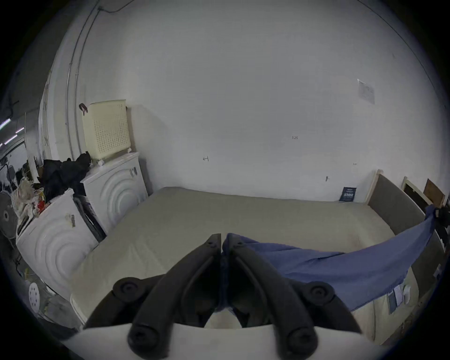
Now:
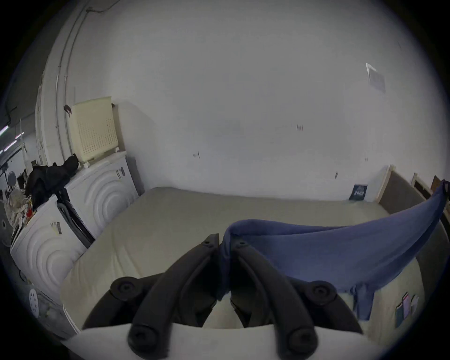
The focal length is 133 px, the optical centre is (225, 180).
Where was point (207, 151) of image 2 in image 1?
[216, 156]
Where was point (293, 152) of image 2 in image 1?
[290, 159]
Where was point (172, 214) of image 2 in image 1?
[185, 210]
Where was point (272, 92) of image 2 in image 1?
[273, 108]
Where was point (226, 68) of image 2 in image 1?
[236, 84]
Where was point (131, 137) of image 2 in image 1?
[143, 139]
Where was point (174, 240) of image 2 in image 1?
[189, 230]
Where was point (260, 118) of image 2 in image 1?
[262, 129]
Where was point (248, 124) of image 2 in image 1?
[253, 134]
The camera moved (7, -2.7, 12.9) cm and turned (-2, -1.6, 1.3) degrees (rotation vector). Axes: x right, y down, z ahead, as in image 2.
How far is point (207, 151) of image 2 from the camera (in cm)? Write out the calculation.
Match in image 1: (216, 156)
Lens distortion: small
With the camera's turn undone = (216, 156) rotated by (2, 1.6, -1.3) degrees = (219, 151)
Disparity in x = 219 - 207 = 12 px
Pixels from centre = 219 - 225 = -6 px
Depth = (focal length × move right - pixels from centre × move ahead) / disparity = (133 × 7 - (-6) × 12.9) / 12 = (931 - (-77.4)) / 12 = 1008.4 / 12 = 84.0 cm
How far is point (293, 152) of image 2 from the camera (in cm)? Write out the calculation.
Match in image 1: (290, 159)
Lens distortion: too large to triangulate
Depth ≈ 71.6 cm
